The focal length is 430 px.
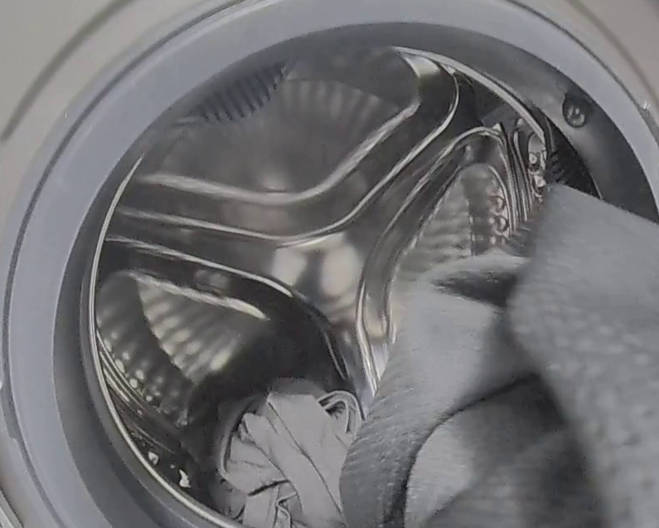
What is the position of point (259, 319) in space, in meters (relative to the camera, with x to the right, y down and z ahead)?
(-0.071, 0.054, 0.445)

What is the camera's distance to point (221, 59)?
12.8 cm

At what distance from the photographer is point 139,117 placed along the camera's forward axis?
4.99 inches

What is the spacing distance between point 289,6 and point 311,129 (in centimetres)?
30.3

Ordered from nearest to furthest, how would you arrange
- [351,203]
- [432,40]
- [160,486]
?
[432,40]
[160,486]
[351,203]

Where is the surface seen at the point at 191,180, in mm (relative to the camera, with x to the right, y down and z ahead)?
(-129, -77, 412)

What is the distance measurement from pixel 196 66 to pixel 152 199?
305 millimetres

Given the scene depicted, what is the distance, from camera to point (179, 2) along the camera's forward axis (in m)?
0.126

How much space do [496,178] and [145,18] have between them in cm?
43.2

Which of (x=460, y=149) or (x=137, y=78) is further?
(x=460, y=149)

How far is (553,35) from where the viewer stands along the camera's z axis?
141 mm

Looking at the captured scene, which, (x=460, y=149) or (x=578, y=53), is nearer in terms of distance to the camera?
(x=578, y=53)

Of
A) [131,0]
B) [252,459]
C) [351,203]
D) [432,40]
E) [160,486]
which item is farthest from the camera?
[351,203]

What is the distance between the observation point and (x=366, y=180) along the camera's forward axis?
1.409 feet

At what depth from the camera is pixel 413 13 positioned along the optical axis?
0.437ft

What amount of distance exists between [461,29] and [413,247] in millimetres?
328

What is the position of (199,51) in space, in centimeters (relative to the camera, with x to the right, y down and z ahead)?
(-4.1, -6.2, 12.6)

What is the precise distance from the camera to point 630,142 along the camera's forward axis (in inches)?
6.14

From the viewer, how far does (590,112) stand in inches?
6.36

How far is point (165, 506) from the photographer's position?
21.1 cm

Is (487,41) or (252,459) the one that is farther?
(252,459)

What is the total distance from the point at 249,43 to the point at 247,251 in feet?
0.998

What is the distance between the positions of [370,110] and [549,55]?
0.305m
